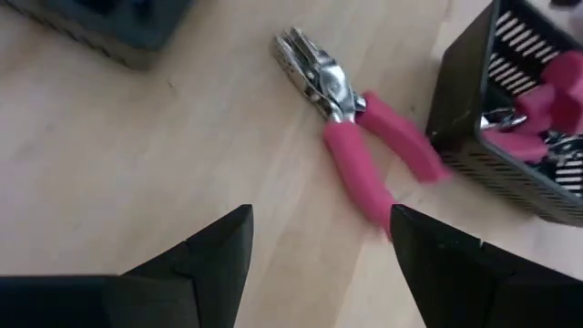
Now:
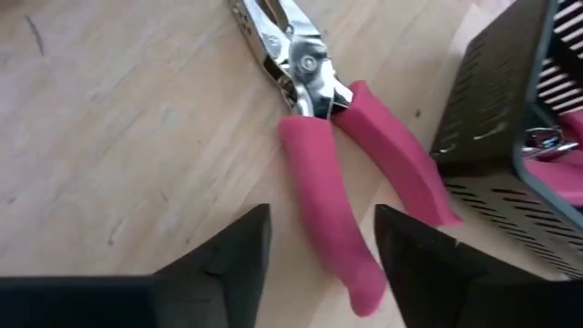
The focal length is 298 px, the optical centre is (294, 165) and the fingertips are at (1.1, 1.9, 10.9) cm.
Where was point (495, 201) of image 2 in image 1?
[472, 163]
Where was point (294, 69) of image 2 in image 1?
[326, 92]
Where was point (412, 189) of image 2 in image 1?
[416, 160]
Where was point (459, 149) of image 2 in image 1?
[444, 130]
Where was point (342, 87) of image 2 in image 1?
[357, 97]
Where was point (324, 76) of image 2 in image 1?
[346, 92]
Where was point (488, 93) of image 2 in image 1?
[459, 88]
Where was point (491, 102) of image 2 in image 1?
[461, 94]
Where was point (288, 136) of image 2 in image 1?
[329, 137]
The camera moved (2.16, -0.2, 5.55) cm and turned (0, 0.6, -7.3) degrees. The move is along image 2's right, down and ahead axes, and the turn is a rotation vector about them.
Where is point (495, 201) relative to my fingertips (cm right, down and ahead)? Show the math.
In image 1: (472, 163)
Lens distortion: small
Without the rotation = (472, 163) rotated by (0, -0.6, 7.3) degrees = (467, 185)
Parallax in x = 467 - 495 = -28 px
Pixels from centre = 467 - 294 = 173 px
Depth = (focal length * move right - pixels from centre * move ahead) / parallax = (298 * 2.16 - 173 * 5.55) / (-28) = (643.68 - 960.15) / (-28) = -316.47 / (-28) = 11.3 cm
Right of the camera = (x - centre x) * depth / focal length = (495 - 294) * 11.3 / 298 = 7.6 cm
Down from the camera = (y - centre y) * depth / focal length = (201 - 165) * 11.3 / 298 = 1.4 cm
From the fingertips = (right, down, depth) - fingertips = (7.6, 1.4, 11.3) - (1.1, 1.9, 10.9) = (6.5, -0.5, 0.4) cm
If I closed now, would that point be between the fingertips? no
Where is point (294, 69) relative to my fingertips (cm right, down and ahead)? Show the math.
In image 1: (326, 92)
Lens distortion: small
Without the rotation = (326, 92) rotated by (0, -0.6, 7.3) degrees = (332, 97)
Parallax in x = 332 - 294 = 38 px
Pixels from centre = 332 - 294 = 38 px
Depth = (focal length * move right - pixels from centre * move ahead) / parallax = (298 * 2.16 - 38 * 5.55) / 38 = (643.68 - 210.9) / 38 = 432.78 / 38 = 11.4 cm
Right of the camera = (x - centre x) * depth / focal length = (294 - 294) * 11.4 / 298 = 0.0 cm
Down from the camera = (y - centre y) * depth / focal length = (69 - 165) * 11.4 / 298 = -3.7 cm
From the fingertips = (right, down, depth) - fingertips = (0.0, -3.7, 11.4) - (1.1, 1.9, 10.9) = (-1.1, -5.6, 0.5) cm
If I closed now, would that point be between the fingertips? no
